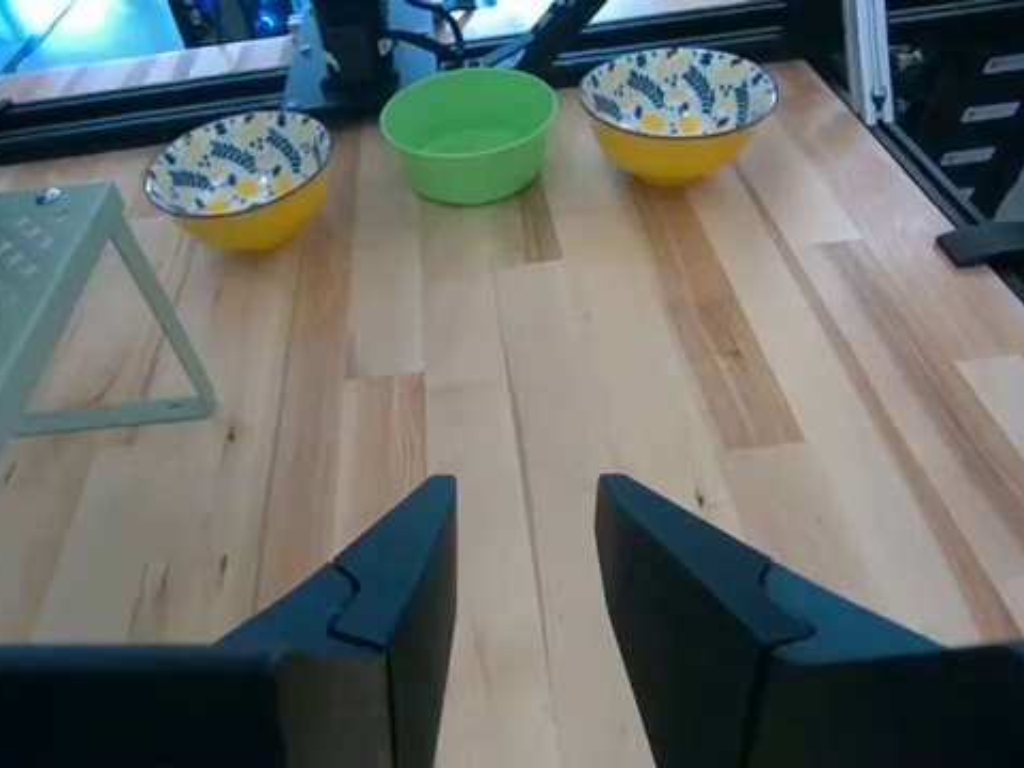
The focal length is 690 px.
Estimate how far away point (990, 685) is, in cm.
3.6
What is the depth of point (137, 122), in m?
0.576
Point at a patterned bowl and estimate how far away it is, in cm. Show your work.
Position in the image: (237, 182)
Opposite edges: (146, 181), (327, 181)
Apparent size = 327 − 146 = 181 px
Physical size ≈ 11.7 cm
Depth = focal length × physical size / apparent size = 690 × 11.7 / 181 = 44.6 cm
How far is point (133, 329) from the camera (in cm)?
42.4
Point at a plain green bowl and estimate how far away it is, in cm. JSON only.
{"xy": [470, 118], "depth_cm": 50.7}
